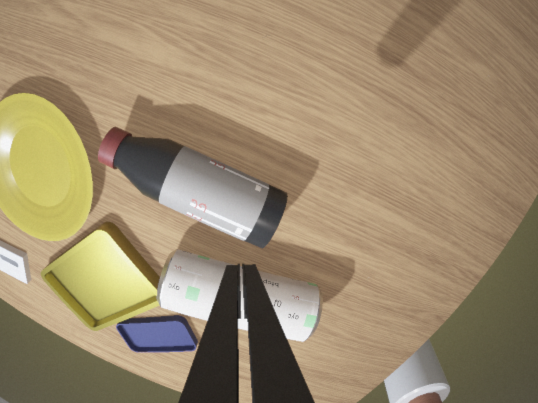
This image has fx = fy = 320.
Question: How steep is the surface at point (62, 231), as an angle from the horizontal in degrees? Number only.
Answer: 20

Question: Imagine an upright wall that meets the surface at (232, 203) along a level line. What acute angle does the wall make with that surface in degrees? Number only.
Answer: 68

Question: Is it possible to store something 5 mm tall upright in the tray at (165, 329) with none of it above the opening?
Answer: yes

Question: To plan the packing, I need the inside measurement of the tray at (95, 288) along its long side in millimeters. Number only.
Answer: 116

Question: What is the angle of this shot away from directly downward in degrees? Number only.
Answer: 24

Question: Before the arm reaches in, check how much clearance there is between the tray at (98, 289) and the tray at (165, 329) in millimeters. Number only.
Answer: 6

